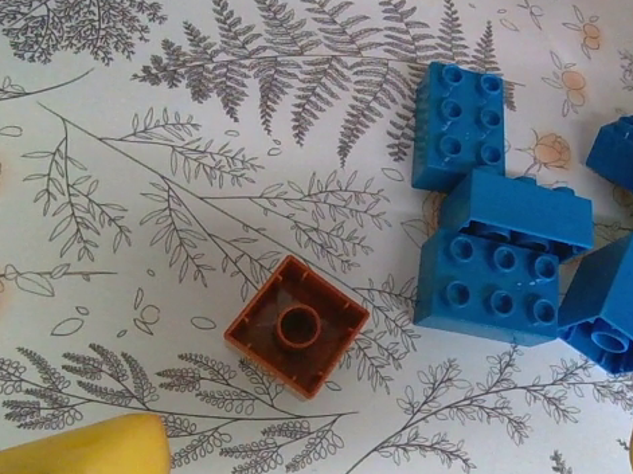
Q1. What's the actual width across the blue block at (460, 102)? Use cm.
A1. 3.4 cm

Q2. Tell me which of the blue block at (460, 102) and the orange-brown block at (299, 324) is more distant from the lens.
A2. the blue block

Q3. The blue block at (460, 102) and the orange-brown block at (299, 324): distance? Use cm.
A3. 10.6 cm

